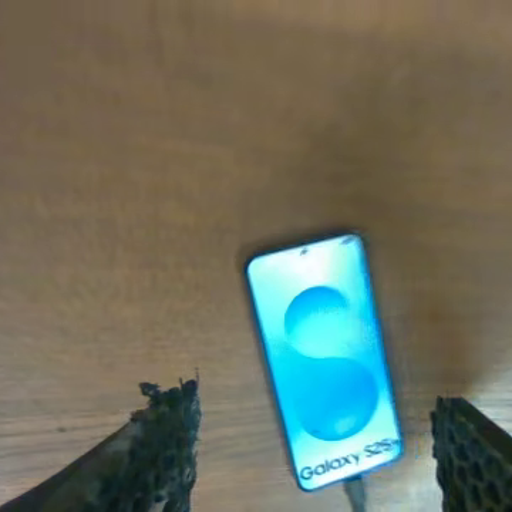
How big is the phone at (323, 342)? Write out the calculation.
Real size ≈ 15.6 cm
Edge pixels: (301, 245), (353, 475)
Apparent size = sqrt((353 - 301)^2 + (475 - 245)^2) = 236 px
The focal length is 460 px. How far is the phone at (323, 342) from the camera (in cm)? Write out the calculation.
Depth = focal length * real size / apparent size = 460 * 15.6 / 236 = 30.4 cm
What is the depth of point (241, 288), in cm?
28.4
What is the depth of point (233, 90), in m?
0.276
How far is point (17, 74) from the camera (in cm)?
24.5
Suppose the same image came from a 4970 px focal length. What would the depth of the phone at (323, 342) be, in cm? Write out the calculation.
Depth = focal length * real size / apparent size = 4970 * 15.6 / 236 = 328.5 cm
